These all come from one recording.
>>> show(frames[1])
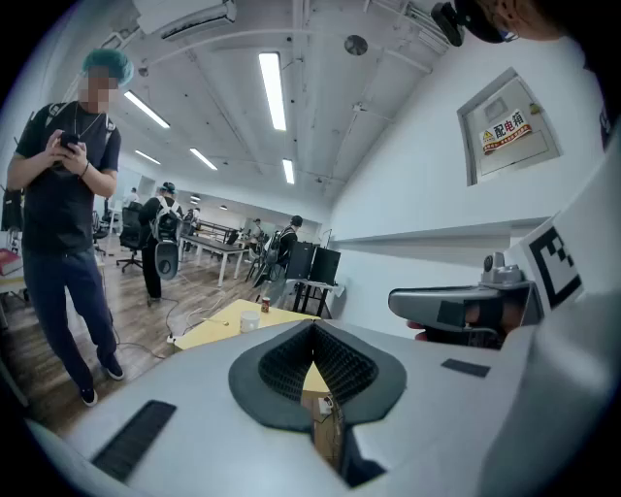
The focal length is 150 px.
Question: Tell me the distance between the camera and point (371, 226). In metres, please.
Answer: 1.57 meters

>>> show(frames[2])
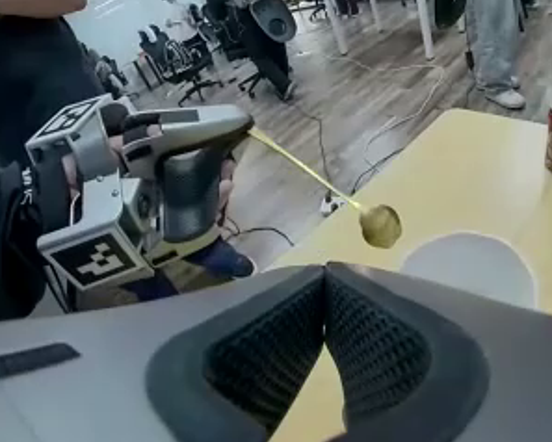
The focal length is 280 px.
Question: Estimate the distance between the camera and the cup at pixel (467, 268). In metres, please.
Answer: 0.19 meters

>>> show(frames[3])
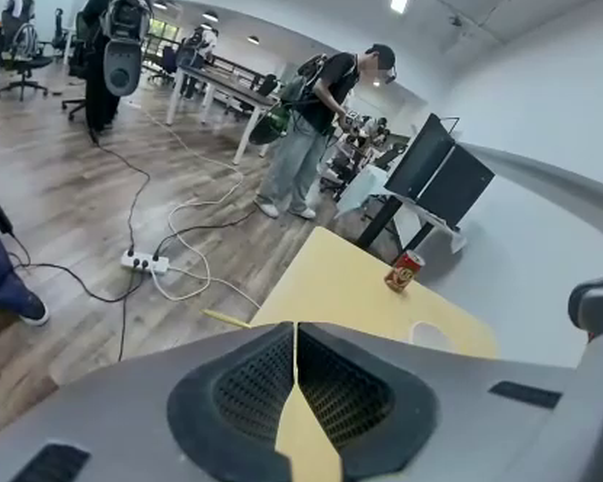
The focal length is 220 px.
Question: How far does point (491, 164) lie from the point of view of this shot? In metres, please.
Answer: 1.58 meters

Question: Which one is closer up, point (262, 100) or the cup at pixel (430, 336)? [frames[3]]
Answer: The cup at pixel (430, 336)

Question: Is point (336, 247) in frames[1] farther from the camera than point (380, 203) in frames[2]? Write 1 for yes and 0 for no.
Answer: 1

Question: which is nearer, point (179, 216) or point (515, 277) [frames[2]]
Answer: Point (515, 277)

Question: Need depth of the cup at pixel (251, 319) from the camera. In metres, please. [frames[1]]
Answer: 0.61 meters

